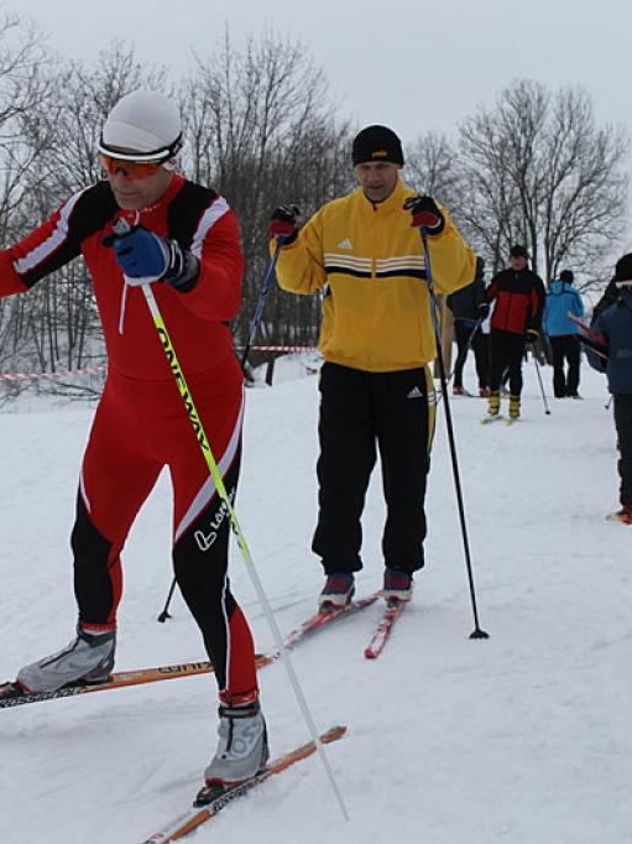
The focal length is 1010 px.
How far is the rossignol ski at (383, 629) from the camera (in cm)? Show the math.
Endpoints: (397, 599), (367, 659)
Actual size ≈ 31.0 cm
Apparent size = √((397 − 367)² + (659 − 599)²) = 67 px
Depth = focal length × actual size ÷ apparent size = 1010 × 31.0 ÷ 67 = 467.3 cm
